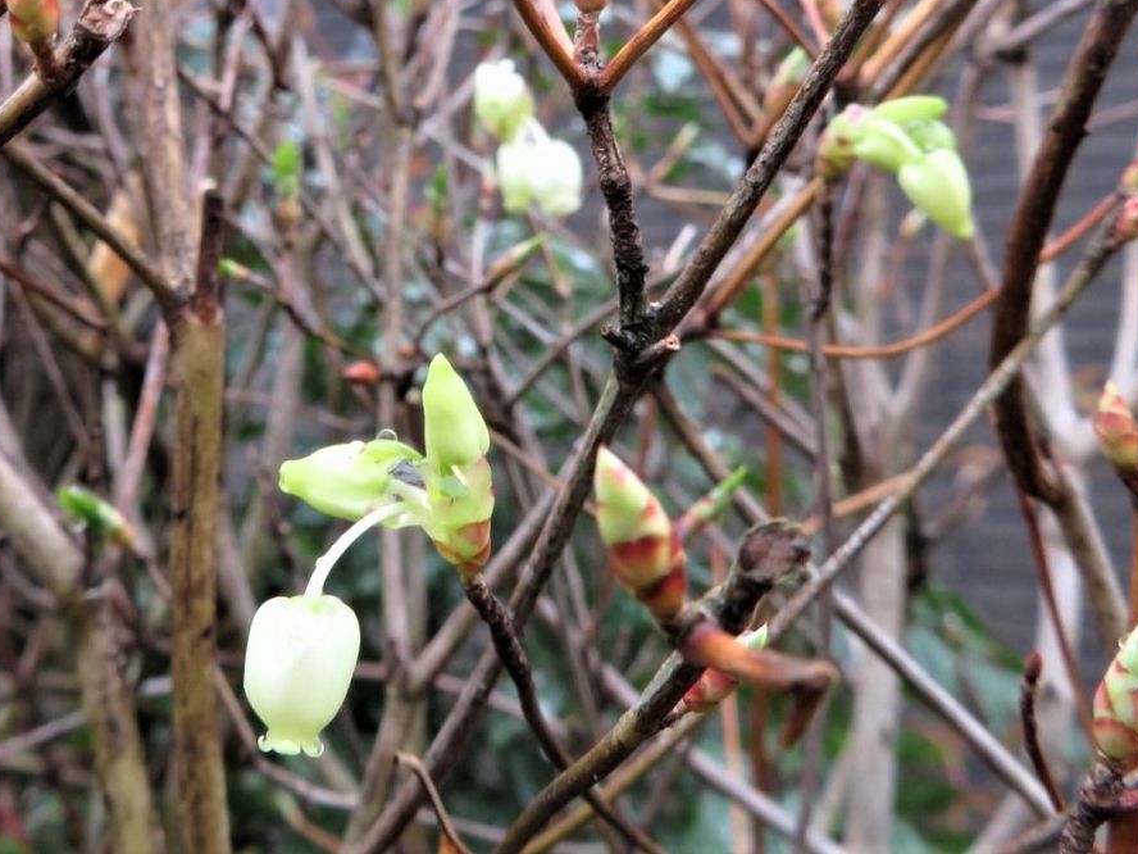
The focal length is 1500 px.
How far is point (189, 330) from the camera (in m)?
0.117
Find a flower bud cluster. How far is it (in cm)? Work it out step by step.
Position in the image: (367, 498)
Edge pixels: (262, 746), (464, 384)
Span in the image = sqrt((464 - 262)^2 + (746 - 384)^2) = 415 px
Physical span: about 2.2 cm
Distance = focal length * physical span / span in the image = 1500 * 2.2 / 415 = 8.0 cm
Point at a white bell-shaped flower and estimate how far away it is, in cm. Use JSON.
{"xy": [300, 668], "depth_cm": 8.2}
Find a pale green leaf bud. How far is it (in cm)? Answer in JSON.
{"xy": [1128, 694], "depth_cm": 8.0}
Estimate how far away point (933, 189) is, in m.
0.111
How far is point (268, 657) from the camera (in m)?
0.081
